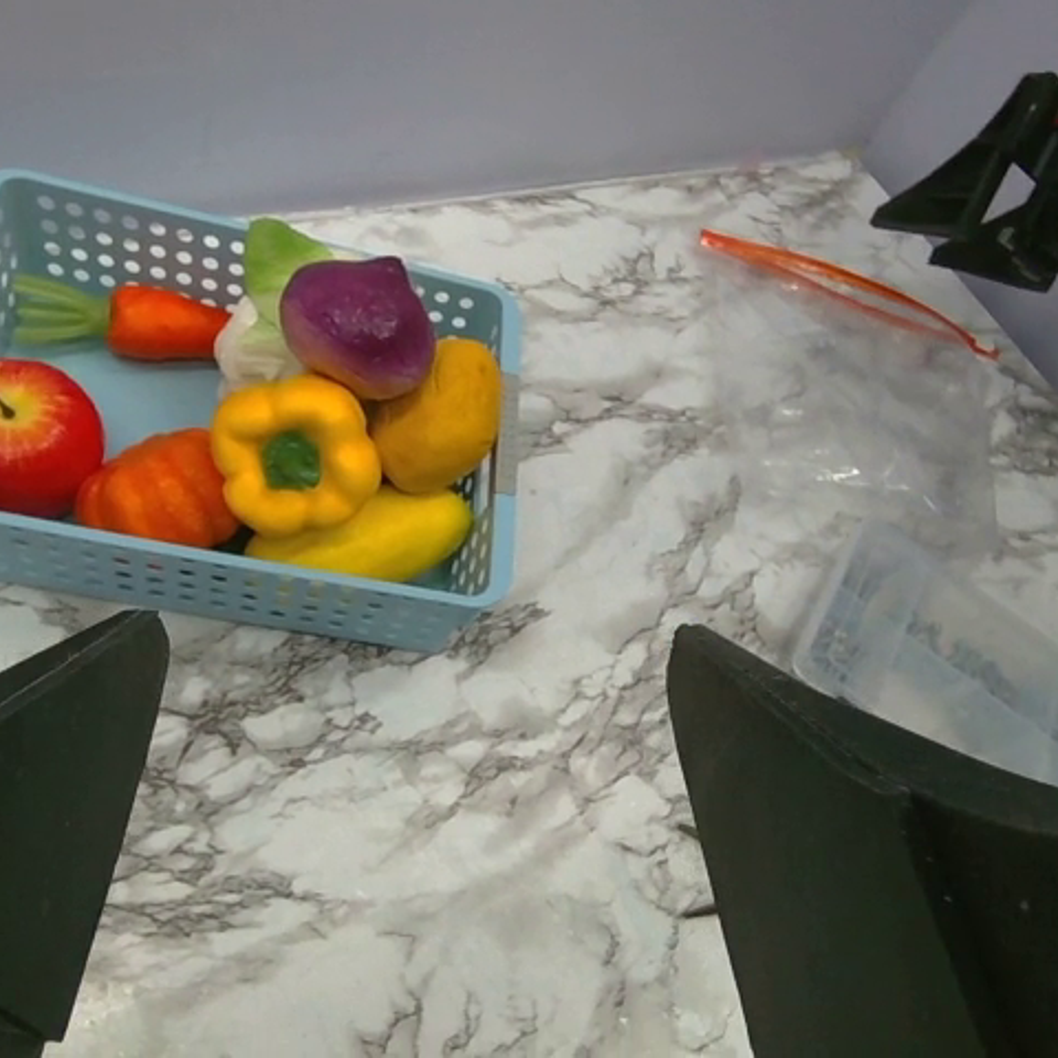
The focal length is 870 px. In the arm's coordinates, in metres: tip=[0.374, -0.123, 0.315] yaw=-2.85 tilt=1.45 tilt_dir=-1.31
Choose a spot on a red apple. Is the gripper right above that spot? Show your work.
Red apple: pixel (14, 428)
Spot straight below the gripper: (273, 921)
Gap right in the image ≈ -0.145 m
Gap up in the image ≈ 0.195 m
Image right, in the arm's axes = (cos(yaw), sin(yaw)) = (cos(-2.85), sin(-2.85)) = (-0.958, -0.287)
Image up, in the arm's axes = (-sin(yaw), cos(yaw)) = (0.287, -0.958)
Move = gap right · image right + gap up · image up = -0.145 · (-0.958, -0.287) + 0.195 · (0.287, -0.958) = (0.195, -0.145) m
Goal = tip + move = (0.374, -0.123) + (0.195, -0.145) = (0.569, -0.268) m
Distance to move = √(0.195² + (-0.145)²) = 0.243 m
Lined up (within 0.02 m)? 0.243 ≥ 0.02, so no
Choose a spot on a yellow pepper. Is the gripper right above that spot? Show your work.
Yellow pepper: pixel (294, 450)
Spot straight below the gripper: (273, 921)
Gap right in the image ≈ -0.018 m (as if seen from straight overhead; perspective puts the point's pixel right of the landing spot)
Gap up in the image ≈ 0.173 m
Image right, in the arm's axes = (cos(yaw), sin(yaw)) = (cos(-2.85), sin(-2.85)) = (-0.958, -0.287)
Image up, in the arm's axes = (-sin(yaw), cos(yaw)) = (0.287, -0.958)
Move = gap right · image right + gap up · image up = -0.018 · (-0.958, -0.287) + 0.173 · (0.287, -0.958) = (0.067, -0.161) m
Goal = tip + move = (0.374, -0.123) + (0.067, -0.161) = (0.441, -0.284) m
Distance to move = √(0.067² + (-0.161)²) = 0.174 m
Lined up (within 0.02 m)? 0.174 ≥ 0.02, so no
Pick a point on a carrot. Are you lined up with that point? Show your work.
Carrot: pixel (157, 325)
Spot straight below the gripper: (273, 921)
Gap right in the image ≈ -0.100 m
Gap up in the image ≈ 0.301 m
Image right, in the arm's axes = (cos(yaw), sin(yaw)) = (cos(-2.85), sin(-2.85)) = (-0.958, -0.287)
Image up, in the arm's axes = (-sin(yaw), cos(yaw)) = (0.287, -0.958)
Move = gap right · image right + gap up · image up = -0.100 · (-0.958, -0.287) + 0.301 · (0.287, -0.958) = (0.182, -0.260) m
Goal = tip + move = (0.374, -0.123) + (0.182, -0.260) = (0.556, -0.383) m
Distance to move = √(0.182² + (-0.260)²) = 0.317 m
Lined up (within 0.02 m)? 0.317 ≥ 0.02, so no
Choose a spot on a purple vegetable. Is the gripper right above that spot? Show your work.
Purple vegetable: pixel (358, 325)
Spot straight below the gripper: (273, 921)
Gap right in the image ≈ 0.002 m
Gap up in the image ≈ 0.216 m
Image right, in the arm's axes = (cos(yaw), sin(yaw)) = (cos(-2.85), sin(-2.85)) = (-0.958, -0.287)
Image up, in the arm's axes = (-sin(yaw), cos(yaw)) = (0.287, -0.958)
Move = gap right · image right + gap up · image up = 0.002 · (-0.958, -0.287) + 0.216 · (0.287, -0.958) = (0.060, -0.208) m
Goal = tip + move = (0.374, -0.123) + (0.060, -0.208) = (0.434, -0.331) m
Distance to move = √(0.060² + (-0.208)²) = 0.216 m
Lined up (within 0.02 m)? 0.216 ≥ 0.02, so no
